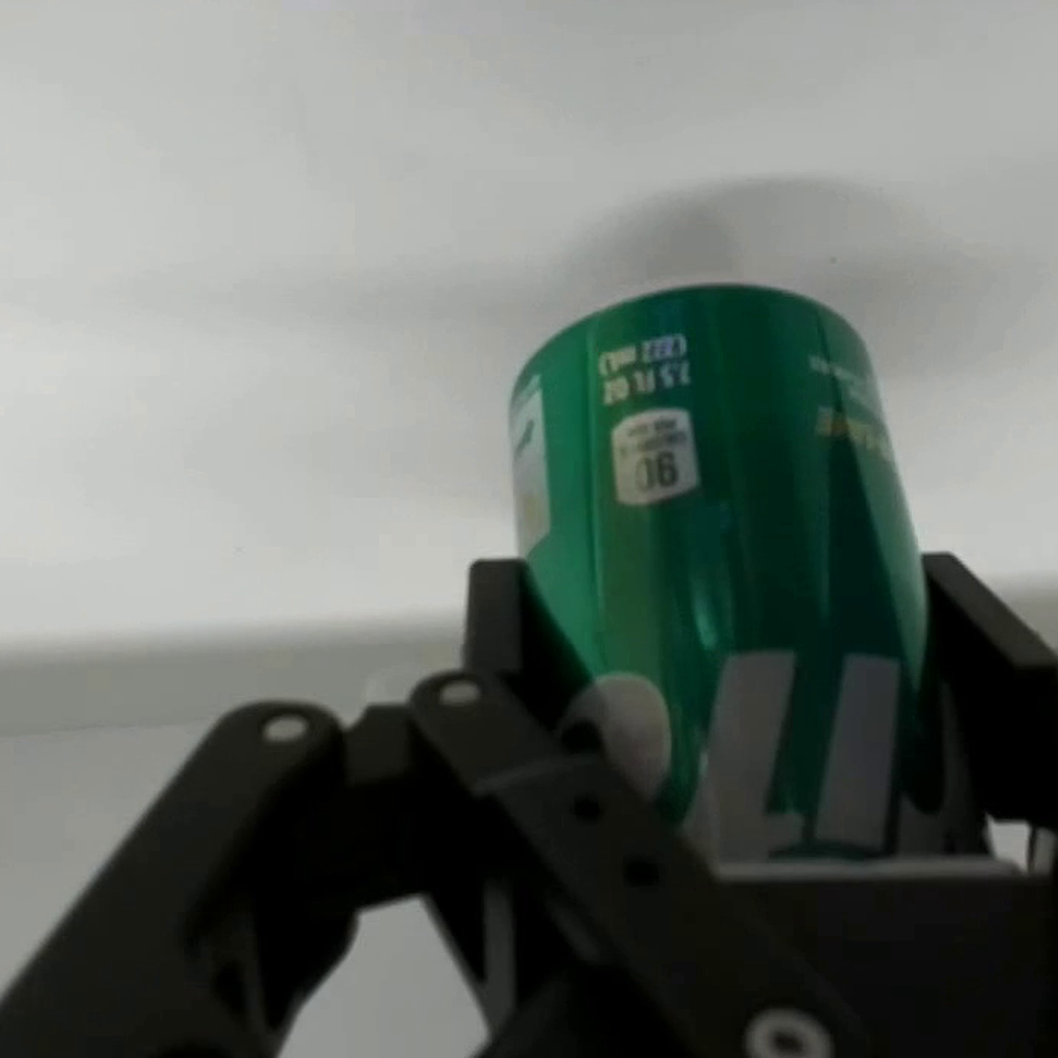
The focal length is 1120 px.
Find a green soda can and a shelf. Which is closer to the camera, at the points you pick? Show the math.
Green soda can: at (722, 573), depth: about 13.1 cm
Shelf: at (60, 344), depth: about 23.9 cm
Depths: 13.1 < 23.9
Closer to the camera: green soda can
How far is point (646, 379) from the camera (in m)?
0.15
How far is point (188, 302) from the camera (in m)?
0.23
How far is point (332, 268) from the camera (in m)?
0.23
